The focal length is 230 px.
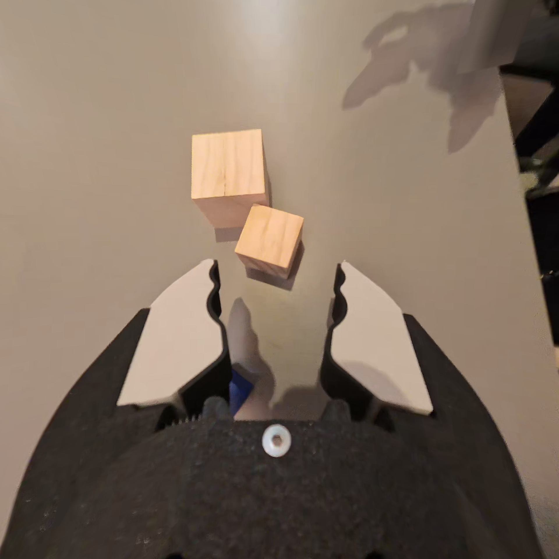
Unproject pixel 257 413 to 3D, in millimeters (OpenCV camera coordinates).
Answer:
(-17, 101, 177)

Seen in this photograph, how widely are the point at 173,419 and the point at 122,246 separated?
19.5 cm

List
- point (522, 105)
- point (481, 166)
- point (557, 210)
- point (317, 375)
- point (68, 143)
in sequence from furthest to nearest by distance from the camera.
point (522, 105)
point (557, 210)
point (68, 143)
point (481, 166)
point (317, 375)

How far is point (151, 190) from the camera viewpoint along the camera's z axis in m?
0.218

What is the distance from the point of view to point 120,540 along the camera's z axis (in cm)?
3.7

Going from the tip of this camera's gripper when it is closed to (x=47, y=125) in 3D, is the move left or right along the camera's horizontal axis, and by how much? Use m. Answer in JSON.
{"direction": "left", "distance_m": 0.234}

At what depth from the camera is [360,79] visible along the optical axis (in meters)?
0.234

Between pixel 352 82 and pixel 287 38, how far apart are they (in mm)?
89

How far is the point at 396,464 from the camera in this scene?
46mm

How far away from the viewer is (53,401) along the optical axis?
18.4cm

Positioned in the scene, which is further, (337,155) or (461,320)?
(337,155)

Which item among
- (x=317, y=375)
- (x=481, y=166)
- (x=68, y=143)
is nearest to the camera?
(x=317, y=375)

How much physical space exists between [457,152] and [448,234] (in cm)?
8.1

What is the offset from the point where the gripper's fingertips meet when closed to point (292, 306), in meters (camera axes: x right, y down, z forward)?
(0.011, 0.032, 0.048)

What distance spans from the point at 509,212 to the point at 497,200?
0.014m

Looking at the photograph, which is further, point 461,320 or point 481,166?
point 481,166

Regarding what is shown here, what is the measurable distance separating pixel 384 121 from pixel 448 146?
63mm

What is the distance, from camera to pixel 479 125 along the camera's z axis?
0.217 meters

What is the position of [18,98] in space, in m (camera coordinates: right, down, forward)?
(-0.274, -0.190, 0.246)

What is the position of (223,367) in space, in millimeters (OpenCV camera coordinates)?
(-17, 27, 72)

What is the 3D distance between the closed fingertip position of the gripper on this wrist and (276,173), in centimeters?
11.4

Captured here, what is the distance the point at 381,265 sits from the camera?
0.641 feet

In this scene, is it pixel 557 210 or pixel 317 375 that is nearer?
pixel 317 375

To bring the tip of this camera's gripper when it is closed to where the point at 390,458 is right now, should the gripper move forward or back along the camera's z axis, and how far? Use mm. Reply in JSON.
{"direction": "back", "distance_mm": 96}

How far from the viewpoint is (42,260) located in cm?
20.8

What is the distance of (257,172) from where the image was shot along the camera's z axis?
0.161 meters

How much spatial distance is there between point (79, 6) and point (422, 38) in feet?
1.255
